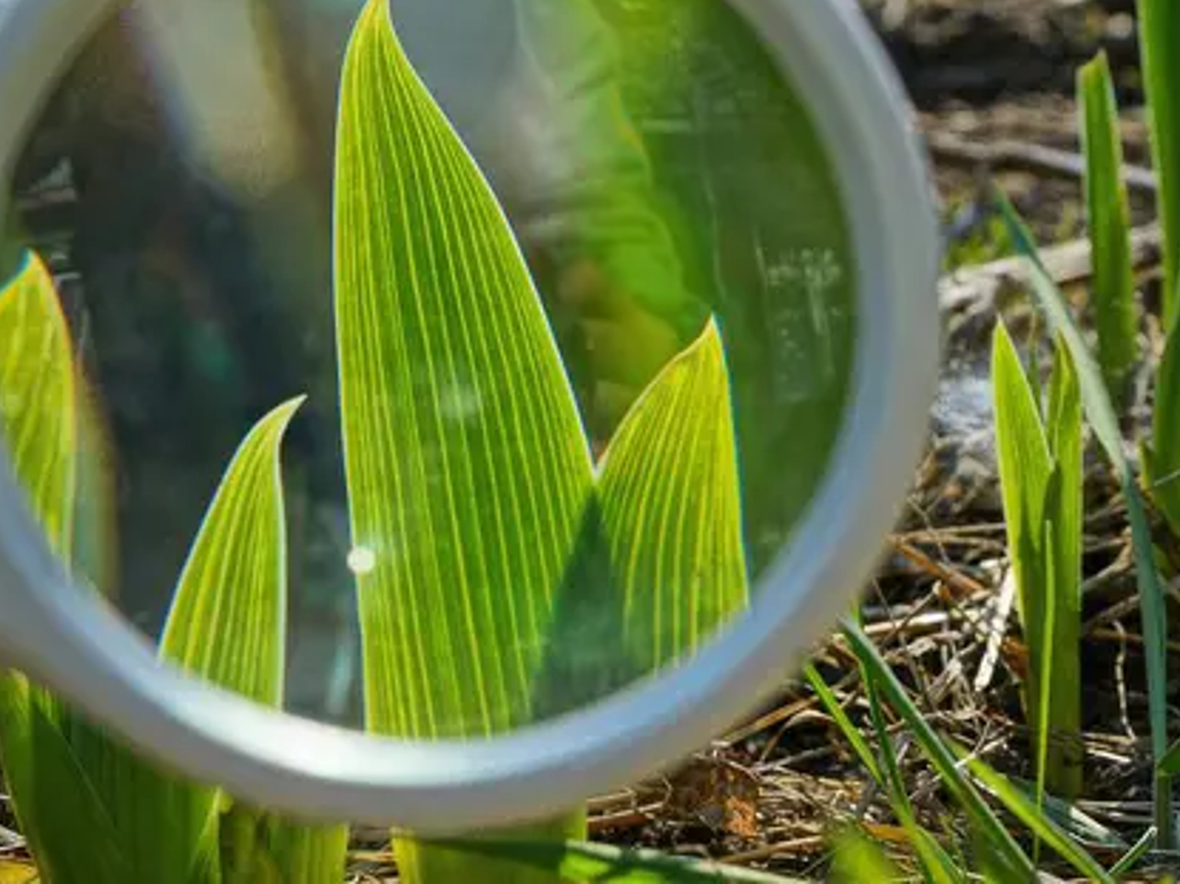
Along the camera's viewing axis, the round magnifying lens is 0.269 m out.
